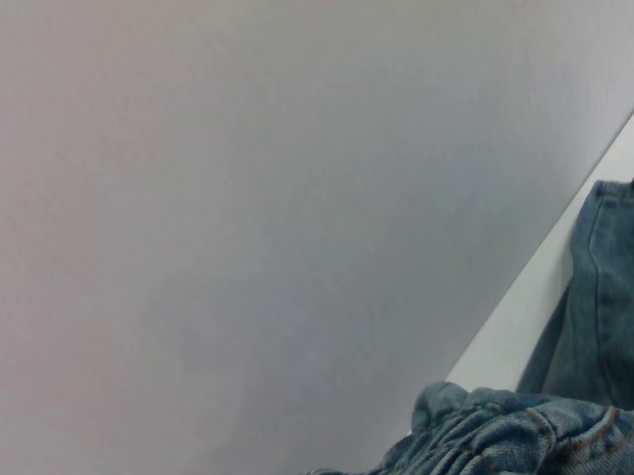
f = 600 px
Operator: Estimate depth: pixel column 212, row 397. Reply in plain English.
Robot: Somewhere near 31.7 centimetres.
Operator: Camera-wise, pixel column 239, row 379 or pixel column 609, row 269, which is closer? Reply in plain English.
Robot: Pixel column 239, row 379 is nearer.
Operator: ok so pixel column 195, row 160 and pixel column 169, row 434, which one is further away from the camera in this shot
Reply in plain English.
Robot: Pixel column 169, row 434, it's more distant.
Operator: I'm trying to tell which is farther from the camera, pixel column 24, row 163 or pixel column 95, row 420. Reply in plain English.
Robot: Pixel column 95, row 420 is farther.
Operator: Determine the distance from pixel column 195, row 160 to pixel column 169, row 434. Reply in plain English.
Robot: Roughly 14.1 centimetres.
